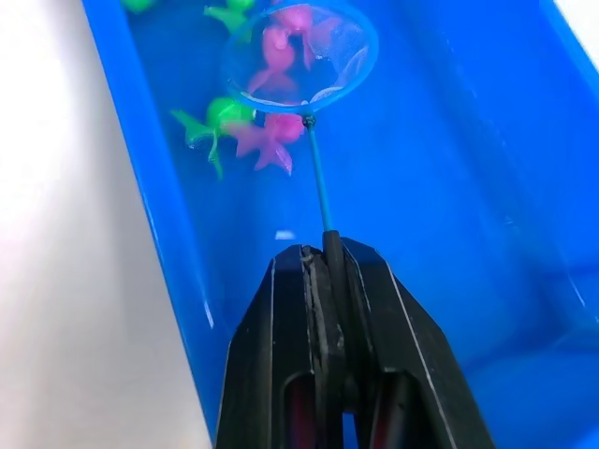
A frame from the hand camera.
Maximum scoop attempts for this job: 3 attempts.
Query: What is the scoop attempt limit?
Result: 3 attempts.
Query: The spot at (221,420) and the spot at (139,137): which is further from the camera?
Result: That's the spot at (139,137).
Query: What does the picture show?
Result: A dark gripper holds a small blue net over pink and green fish-shaped toys in a blue container.
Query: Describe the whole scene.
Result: A blue container with raised sides sits on a pale surface, with pink and green fish-shaped toys gathered near the top of the view. A black gripper reaches in from the bottom, holding a thin-handled round net over some of the toys.
Query: Would you say the spot at (340,427) is behind the spot at (391,153), depth-wise, from the camera's view?
Result: nope
Query: Say the depth of the pink fish @ (280,56). Measure in millimeters.
Result: Looks like 172 mm.
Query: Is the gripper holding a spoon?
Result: No, it is holding a small net with a thin handle.
